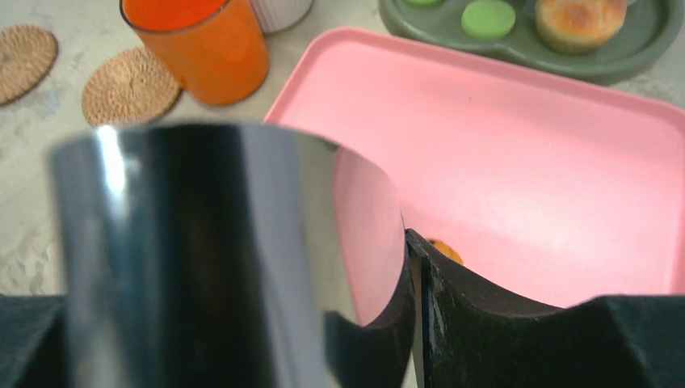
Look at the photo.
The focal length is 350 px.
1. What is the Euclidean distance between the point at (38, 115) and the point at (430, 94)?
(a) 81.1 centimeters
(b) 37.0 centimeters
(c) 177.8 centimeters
(b)
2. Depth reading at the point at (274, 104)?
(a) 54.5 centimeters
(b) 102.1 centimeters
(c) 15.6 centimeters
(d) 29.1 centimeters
(d)
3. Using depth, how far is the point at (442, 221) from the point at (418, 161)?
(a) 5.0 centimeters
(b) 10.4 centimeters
(a)
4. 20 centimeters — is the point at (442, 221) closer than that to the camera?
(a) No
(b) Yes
(a)
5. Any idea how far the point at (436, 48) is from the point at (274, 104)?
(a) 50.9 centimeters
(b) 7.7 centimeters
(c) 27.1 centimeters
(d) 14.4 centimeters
(d)
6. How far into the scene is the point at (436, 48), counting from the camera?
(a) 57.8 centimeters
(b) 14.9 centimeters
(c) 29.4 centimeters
(c)
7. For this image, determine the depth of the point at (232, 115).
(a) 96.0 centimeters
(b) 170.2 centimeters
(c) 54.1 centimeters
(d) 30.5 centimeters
(d)
